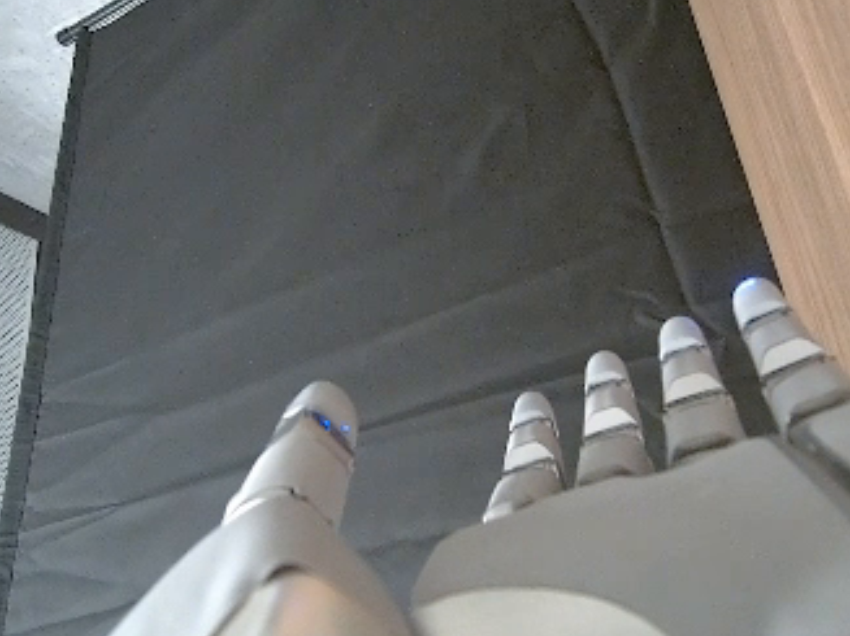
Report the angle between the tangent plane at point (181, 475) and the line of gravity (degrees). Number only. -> 0
